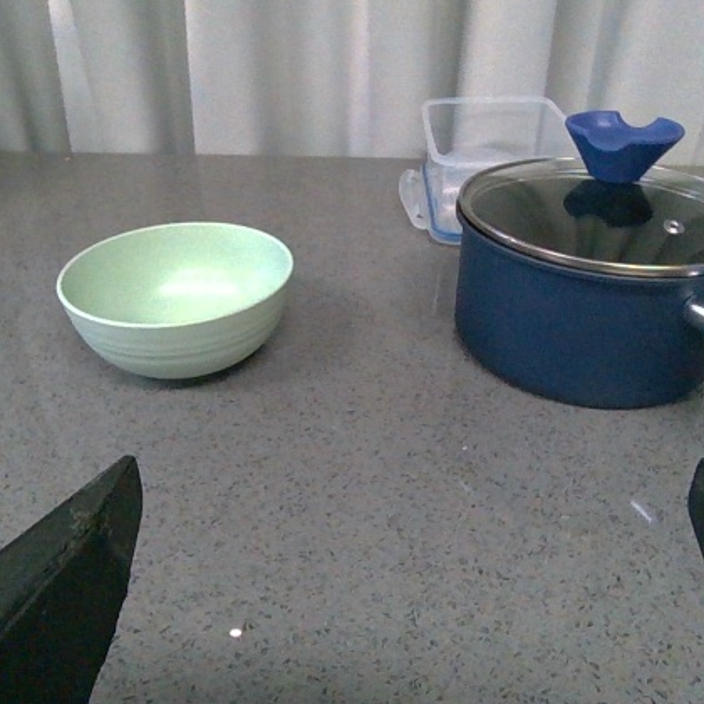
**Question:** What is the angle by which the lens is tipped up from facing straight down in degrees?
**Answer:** 57

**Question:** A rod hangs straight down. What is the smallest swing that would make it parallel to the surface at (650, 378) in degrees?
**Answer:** 6

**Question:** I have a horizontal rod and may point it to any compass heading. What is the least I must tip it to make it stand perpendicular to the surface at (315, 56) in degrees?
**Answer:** 2

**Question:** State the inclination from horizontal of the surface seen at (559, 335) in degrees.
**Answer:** 86

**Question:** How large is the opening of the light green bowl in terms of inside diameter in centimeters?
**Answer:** 13

